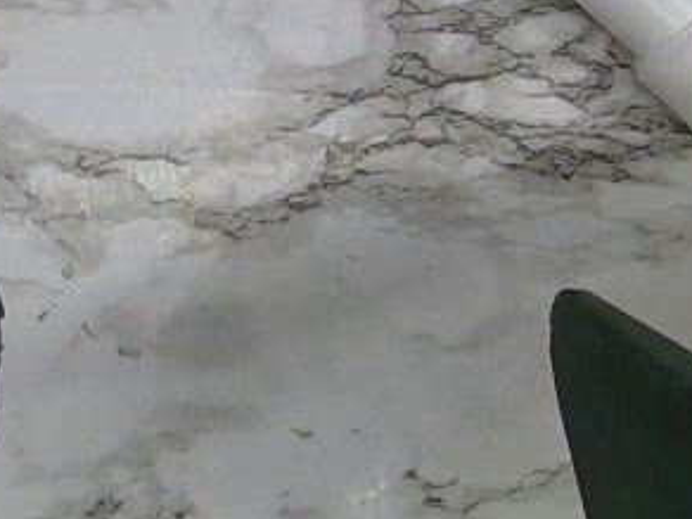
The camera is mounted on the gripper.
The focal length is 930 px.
Question: Checking: how far is pixel (425, 264) from my camera right now, in centimetres? Use a full sentence.
Answer: The camera sees pixel (425, 264) at a depth of 27 centimeters.

Question: What depth would a depth sensor at the camera report for pixel (228, 351), in centimetres? Use a full sentence.
Answer: The camera sees pixel (228, 351) at a depth of 26 centimeters.

Question: What depth does the camera see pixel (472, 330) at, in centimetres? Use a full sentence.
Answer: Pixel (472, 330) sits 27 centimeters from the camera.

